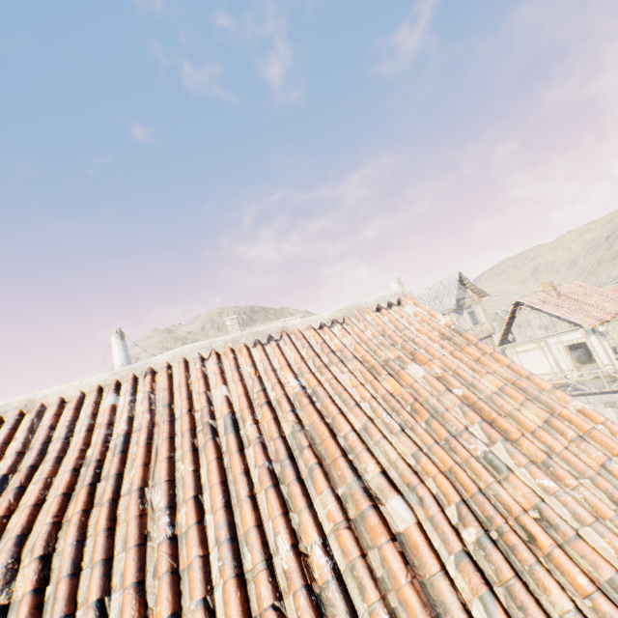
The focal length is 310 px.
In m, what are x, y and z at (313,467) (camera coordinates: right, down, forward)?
(0.03, 1.27, 2.46)

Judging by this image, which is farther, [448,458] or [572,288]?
[572,288]

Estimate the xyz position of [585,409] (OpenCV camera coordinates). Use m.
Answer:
(2.45, 0.89, 2.74)

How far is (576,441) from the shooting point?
2.49 meters

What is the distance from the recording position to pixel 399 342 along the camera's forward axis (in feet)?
12.5

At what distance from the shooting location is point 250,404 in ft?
10.3

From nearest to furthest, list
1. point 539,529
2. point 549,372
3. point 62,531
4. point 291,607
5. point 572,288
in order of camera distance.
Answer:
1. point 291,607
2. point 539,529
3. point 62,531
4. point 549,372
5. point 572,288

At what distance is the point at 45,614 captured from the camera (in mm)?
1846

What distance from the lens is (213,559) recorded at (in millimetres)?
2029

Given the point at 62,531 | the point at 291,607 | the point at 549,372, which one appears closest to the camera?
the point at 291,607

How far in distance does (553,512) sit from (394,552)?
3.65 feet

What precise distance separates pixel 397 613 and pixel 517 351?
81.6 ft

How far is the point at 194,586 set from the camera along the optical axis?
189 centimetres

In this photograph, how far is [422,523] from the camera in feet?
6.97

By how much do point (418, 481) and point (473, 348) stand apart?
1.94 m

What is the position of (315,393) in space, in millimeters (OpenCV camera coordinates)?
(65, 881, 3221)

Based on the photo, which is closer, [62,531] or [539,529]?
[539,529]

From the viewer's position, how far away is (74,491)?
250cm

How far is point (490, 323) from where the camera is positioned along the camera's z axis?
26906 millimetres

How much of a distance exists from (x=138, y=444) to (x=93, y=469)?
1.18ft

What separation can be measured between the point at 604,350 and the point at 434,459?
21977 mm

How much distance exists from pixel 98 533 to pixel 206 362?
1873 millimetres

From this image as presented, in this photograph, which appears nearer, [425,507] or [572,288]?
[425,507]
